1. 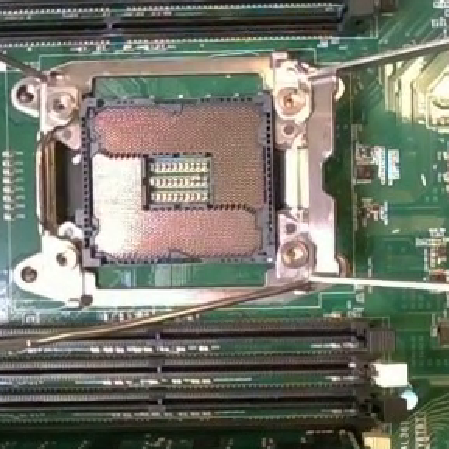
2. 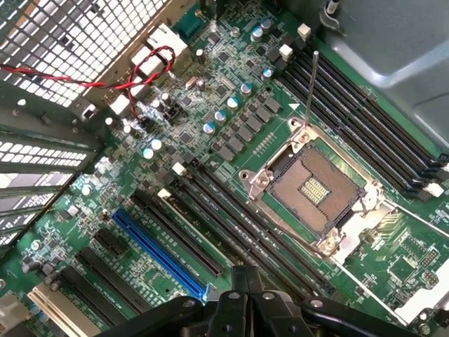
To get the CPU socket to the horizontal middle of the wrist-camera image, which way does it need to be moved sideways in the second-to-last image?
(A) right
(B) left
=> (A)
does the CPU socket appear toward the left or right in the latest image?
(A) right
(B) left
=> (A)
